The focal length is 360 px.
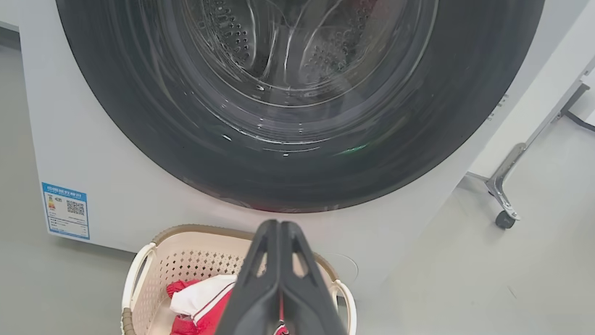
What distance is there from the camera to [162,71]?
395mm

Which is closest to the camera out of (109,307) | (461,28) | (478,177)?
(461,28)

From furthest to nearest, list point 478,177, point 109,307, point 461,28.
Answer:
point 478,177 > point 109,307 > point 461,28

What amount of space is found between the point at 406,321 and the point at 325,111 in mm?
451

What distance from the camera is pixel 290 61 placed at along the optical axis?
44.7 cm

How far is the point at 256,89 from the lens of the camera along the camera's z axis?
0.463 metres

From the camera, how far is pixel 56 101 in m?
0.411

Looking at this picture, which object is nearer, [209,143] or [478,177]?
[209,143]

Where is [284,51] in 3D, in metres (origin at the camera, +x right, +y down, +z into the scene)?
(-0.015, -0.143, 0.441)

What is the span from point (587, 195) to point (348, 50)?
5.691 feet

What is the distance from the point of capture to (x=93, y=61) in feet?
1.197

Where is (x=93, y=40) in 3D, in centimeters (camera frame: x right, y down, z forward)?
(-21.0, -13.1, 35.3)

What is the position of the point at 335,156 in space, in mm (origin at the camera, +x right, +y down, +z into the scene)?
(46, -12, 430)

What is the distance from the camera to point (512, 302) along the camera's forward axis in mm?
839

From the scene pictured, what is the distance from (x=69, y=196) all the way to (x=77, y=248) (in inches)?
4.56

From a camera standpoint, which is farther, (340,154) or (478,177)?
(478,177)

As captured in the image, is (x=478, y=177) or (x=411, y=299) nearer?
(x=411, y=299)

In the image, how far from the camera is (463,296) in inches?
31.21

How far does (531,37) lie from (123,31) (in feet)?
1.285

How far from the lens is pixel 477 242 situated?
99.9cm

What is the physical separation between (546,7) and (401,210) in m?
0.286

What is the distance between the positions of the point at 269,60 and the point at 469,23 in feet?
0.725

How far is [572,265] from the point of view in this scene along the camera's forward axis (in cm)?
107.3
